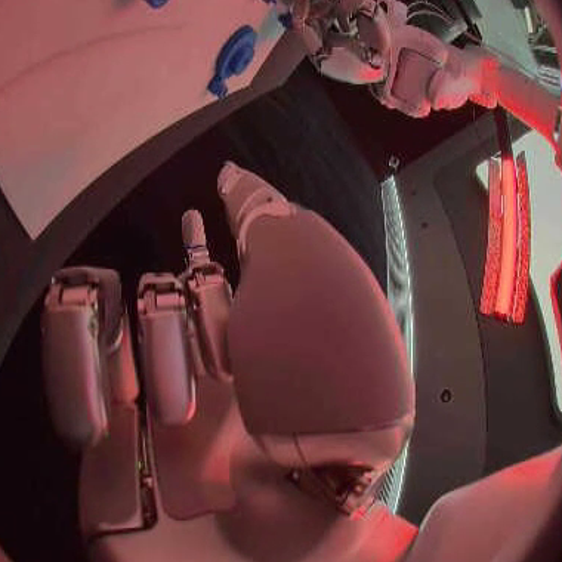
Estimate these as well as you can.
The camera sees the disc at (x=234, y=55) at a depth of 16 cm.
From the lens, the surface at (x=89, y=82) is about 5 cm away.
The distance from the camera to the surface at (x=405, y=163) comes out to 215 cm.
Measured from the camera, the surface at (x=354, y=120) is 202 cm away.
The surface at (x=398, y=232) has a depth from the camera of 197 cm.
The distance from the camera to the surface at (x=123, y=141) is 12 cm.
